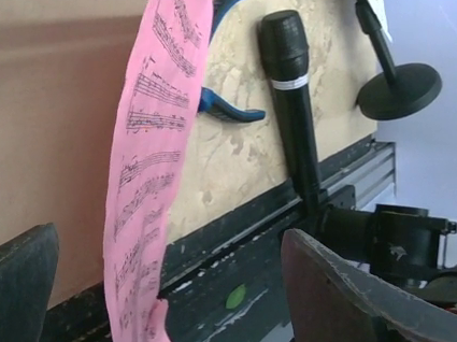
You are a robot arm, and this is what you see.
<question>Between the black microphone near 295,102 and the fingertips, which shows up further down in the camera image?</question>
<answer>the fingertips</answer>
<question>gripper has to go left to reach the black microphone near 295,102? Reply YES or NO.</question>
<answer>NO</answer>
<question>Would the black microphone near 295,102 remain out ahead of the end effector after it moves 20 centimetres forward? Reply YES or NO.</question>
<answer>YES</answer>
